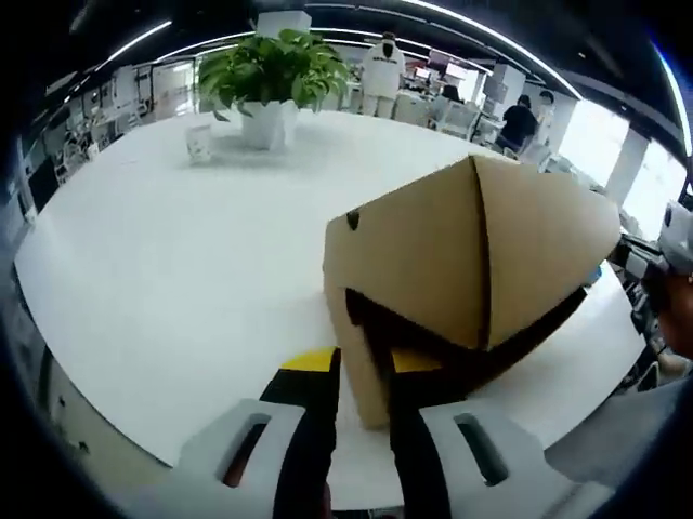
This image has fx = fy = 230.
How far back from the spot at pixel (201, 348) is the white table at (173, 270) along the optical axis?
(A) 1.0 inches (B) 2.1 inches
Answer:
B
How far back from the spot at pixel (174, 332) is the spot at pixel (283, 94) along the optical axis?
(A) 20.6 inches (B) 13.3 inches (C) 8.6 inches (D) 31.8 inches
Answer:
C
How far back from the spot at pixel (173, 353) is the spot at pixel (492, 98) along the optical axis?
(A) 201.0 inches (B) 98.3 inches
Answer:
B
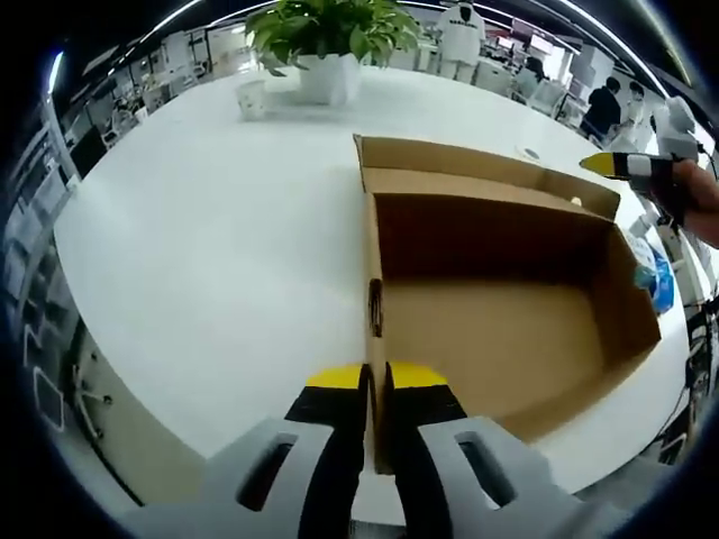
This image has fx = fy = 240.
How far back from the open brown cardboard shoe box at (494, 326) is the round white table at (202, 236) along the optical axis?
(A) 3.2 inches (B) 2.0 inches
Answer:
B
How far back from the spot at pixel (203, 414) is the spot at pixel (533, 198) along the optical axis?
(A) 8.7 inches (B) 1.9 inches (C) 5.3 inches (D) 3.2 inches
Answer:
C
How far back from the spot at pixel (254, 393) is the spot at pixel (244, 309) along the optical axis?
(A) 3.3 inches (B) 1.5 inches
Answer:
B
